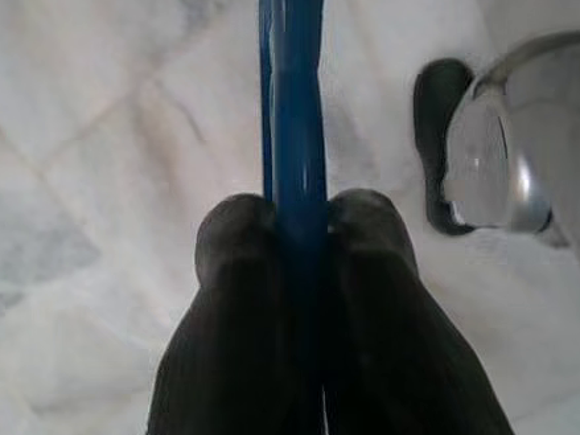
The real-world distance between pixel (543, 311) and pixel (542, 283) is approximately four centimetres.
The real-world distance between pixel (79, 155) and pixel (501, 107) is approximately fifty centimetres.
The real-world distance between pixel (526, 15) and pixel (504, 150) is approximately thirty-six centimetres.
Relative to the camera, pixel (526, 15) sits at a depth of fifty-five centimetres.
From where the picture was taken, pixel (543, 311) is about sixty-four centimetres away.
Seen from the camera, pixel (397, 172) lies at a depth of sixty centimetres.
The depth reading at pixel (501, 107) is twenty-seven centimetres.
